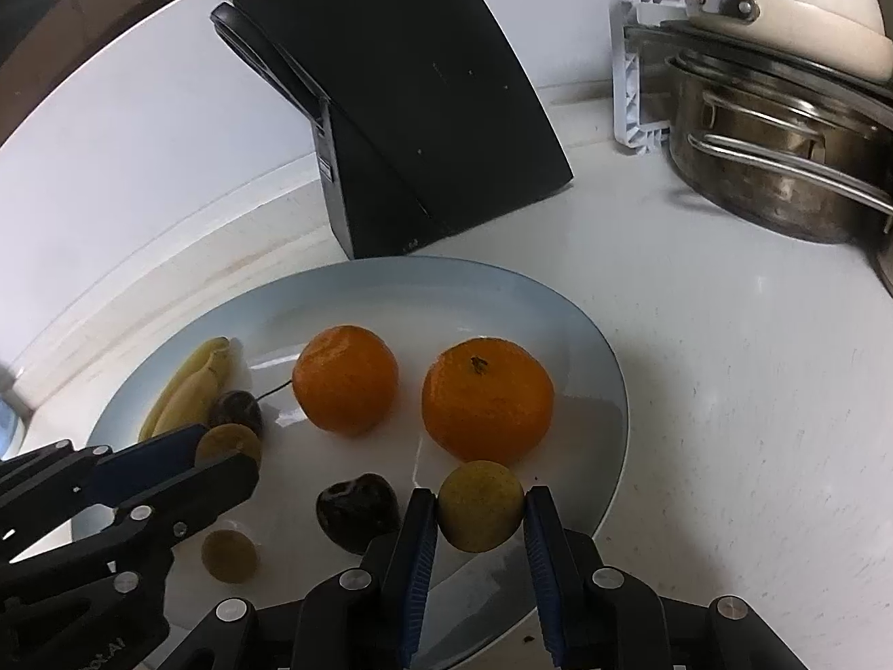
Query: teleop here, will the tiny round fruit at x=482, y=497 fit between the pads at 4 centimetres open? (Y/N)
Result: Y
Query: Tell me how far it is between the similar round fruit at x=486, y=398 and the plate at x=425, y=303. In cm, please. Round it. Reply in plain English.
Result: The vector from the similar round fruit at x=486, y=398 to the plate at x=425, y=303 has a length of 10 centimetres.
